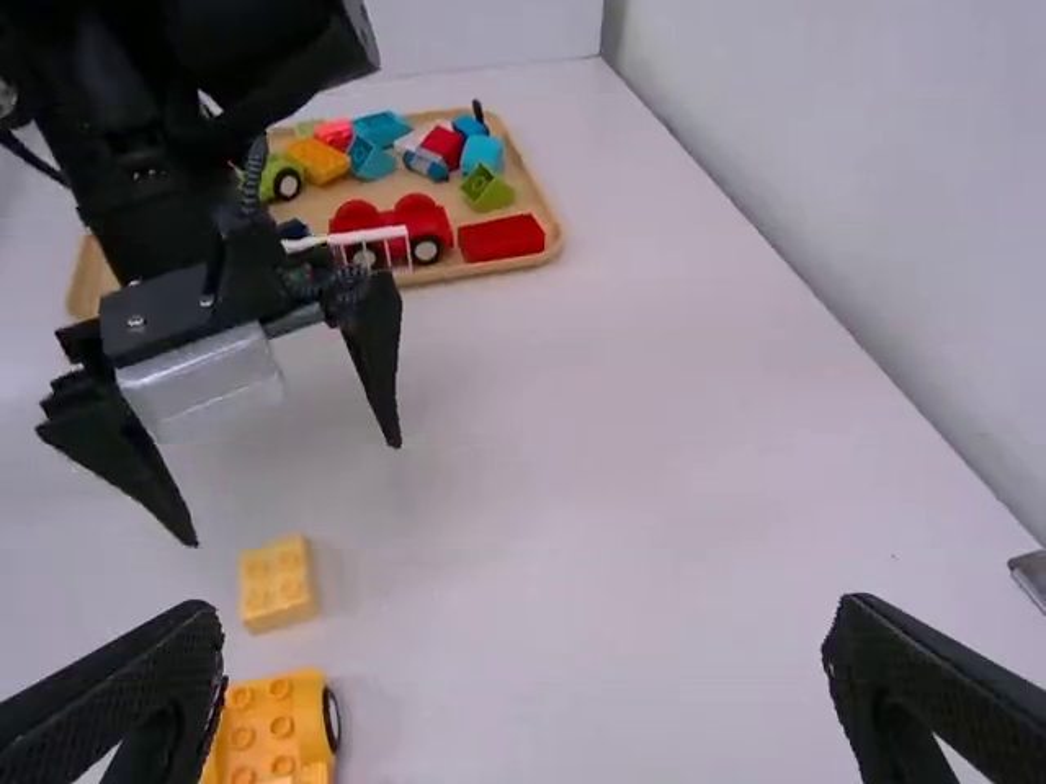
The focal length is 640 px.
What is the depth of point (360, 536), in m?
0.358
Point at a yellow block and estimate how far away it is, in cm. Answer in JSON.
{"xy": [278, 592], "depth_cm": 31.4}
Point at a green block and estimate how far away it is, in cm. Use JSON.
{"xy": [484, 188], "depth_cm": 55.9}
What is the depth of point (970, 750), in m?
0.066
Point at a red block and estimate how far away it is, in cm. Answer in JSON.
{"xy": [517, 236], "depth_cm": 50.9}
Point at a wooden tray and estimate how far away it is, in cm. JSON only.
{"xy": [317, 203], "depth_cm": 56.9}
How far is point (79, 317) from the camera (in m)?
0.459
